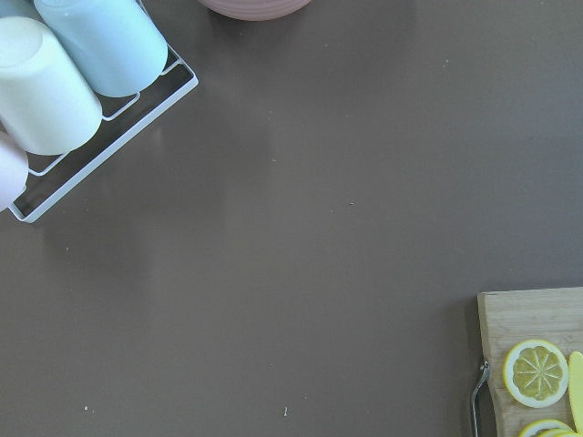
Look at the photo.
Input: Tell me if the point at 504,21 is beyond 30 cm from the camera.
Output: Yes.
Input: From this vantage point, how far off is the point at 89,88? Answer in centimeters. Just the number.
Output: 34.4
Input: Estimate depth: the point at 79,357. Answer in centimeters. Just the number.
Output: 40.5
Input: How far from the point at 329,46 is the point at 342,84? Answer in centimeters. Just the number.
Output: 4.5
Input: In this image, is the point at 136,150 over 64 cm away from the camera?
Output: No.
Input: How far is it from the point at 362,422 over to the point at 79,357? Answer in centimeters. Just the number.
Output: 27.4
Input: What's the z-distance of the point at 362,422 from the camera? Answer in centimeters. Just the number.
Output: 39.1
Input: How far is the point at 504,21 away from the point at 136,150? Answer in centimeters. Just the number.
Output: 41.5
